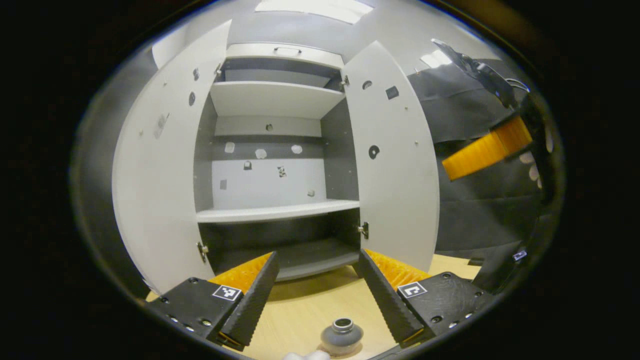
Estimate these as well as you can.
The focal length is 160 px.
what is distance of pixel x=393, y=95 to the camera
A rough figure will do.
It's roughly 30 centimeters from the lens.
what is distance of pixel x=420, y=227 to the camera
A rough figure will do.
It's roughly 27 centimeters from the lens.
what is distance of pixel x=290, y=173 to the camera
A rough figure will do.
It's roughly 64 centimeters from the lens.
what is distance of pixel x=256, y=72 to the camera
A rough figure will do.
It's roughly 46 centimeters from the lens.
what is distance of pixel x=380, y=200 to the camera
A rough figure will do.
It's roughly 38 centimeters from the lens.
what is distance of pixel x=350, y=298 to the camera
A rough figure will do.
It's roughly 36 centimeters from the lens.
